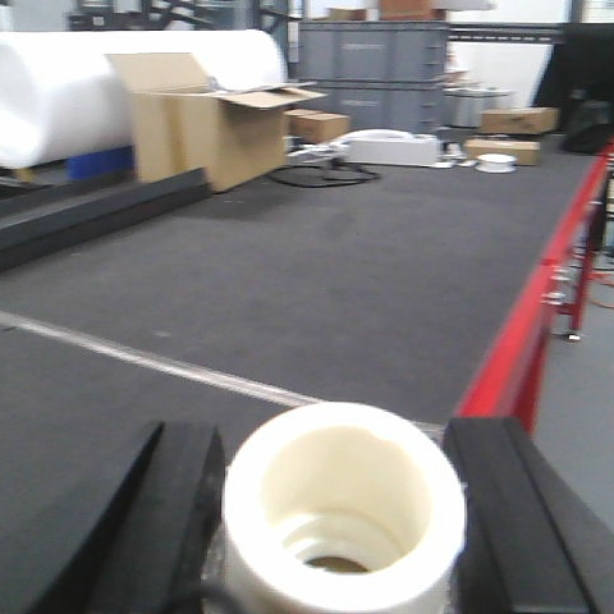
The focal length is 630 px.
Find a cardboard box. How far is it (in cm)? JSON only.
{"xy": [536, 120], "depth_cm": 243.4}
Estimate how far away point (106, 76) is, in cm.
167.5
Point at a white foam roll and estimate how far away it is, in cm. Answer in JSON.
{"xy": [338, 486], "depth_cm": 11.0}
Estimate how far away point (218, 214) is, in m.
1.53
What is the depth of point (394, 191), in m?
1.73
